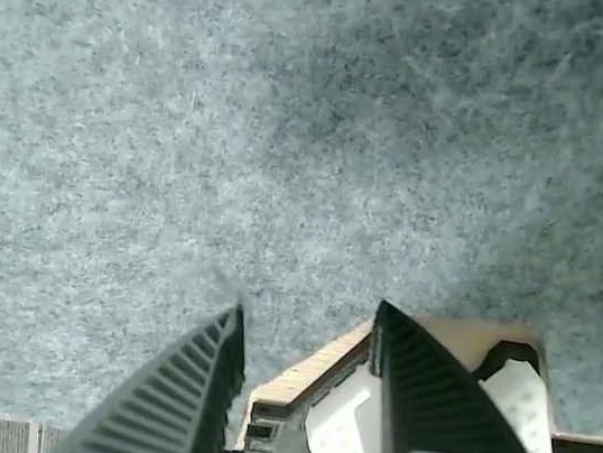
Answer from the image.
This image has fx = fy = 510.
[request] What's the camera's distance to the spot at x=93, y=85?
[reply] Its depth is about 0.145 m.
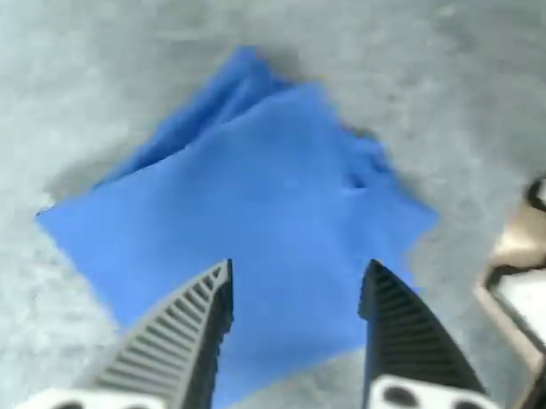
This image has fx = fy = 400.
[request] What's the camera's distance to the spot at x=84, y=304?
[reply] Its depth is about 0.231 m.
